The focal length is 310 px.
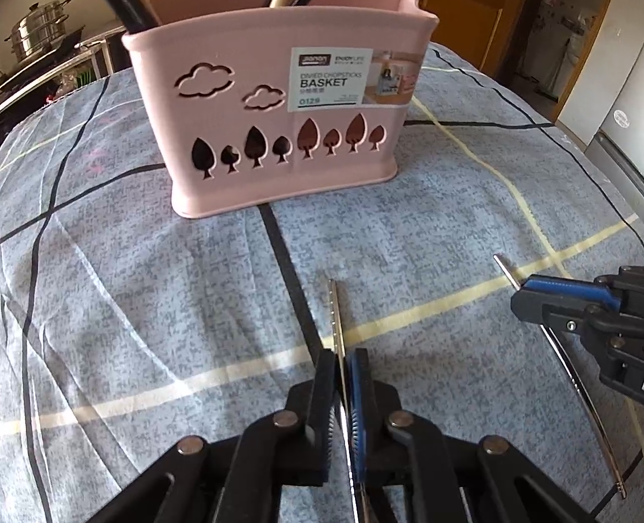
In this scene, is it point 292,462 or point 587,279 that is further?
point 587,279

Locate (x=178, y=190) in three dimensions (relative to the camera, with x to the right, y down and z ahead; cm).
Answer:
(-8.3, -4.1, 16.0)

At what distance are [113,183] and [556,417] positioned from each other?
307mm

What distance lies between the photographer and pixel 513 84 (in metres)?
2.37

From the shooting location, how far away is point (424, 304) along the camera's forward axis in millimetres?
142

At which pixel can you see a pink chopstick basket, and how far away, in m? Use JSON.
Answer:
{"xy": [270, 135], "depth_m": 0.146}

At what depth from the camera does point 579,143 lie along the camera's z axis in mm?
1817

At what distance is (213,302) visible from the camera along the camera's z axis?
13.5 centimetres

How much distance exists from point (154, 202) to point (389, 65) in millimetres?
155

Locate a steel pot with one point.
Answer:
(42,30)

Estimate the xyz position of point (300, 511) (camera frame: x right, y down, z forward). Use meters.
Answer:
(-0.010, 0.094, 0.088)

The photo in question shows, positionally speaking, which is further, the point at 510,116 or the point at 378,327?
the point at 510,116

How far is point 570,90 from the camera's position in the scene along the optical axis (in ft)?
5.52

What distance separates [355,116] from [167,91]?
95mm

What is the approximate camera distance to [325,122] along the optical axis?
0.15 meters

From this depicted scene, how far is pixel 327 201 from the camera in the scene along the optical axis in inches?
6.90

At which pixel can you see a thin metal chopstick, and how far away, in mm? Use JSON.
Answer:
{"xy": [335, 311], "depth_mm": 136}

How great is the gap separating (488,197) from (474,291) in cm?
8.2

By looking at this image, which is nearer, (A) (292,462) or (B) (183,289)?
(A) (292,462)

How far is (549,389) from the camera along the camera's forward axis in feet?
0.38
